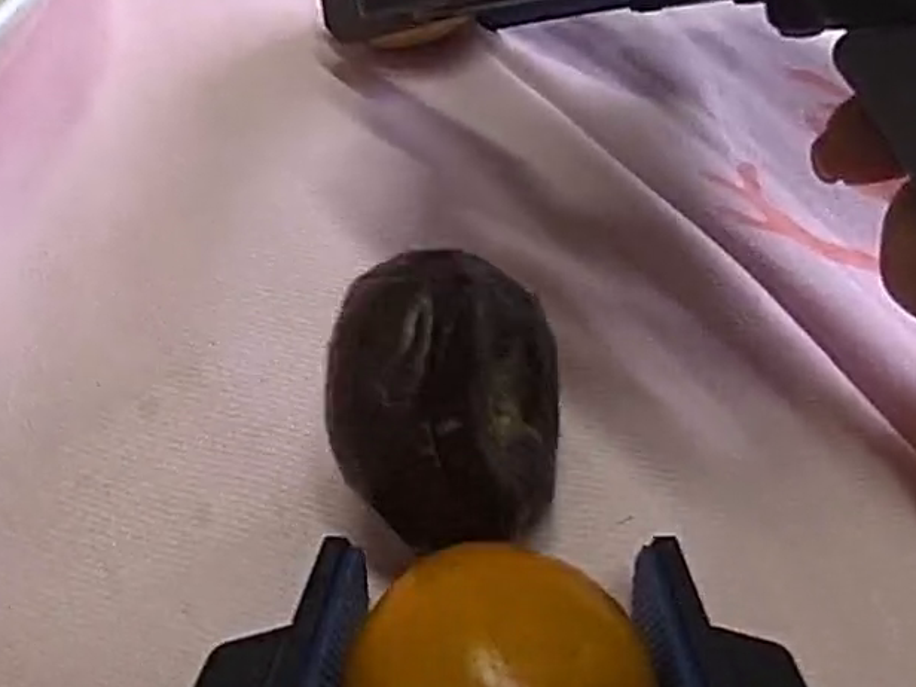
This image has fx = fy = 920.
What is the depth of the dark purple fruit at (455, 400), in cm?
12.3
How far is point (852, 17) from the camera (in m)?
0.102
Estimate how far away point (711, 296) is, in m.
0.168
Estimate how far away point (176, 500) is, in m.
0.134
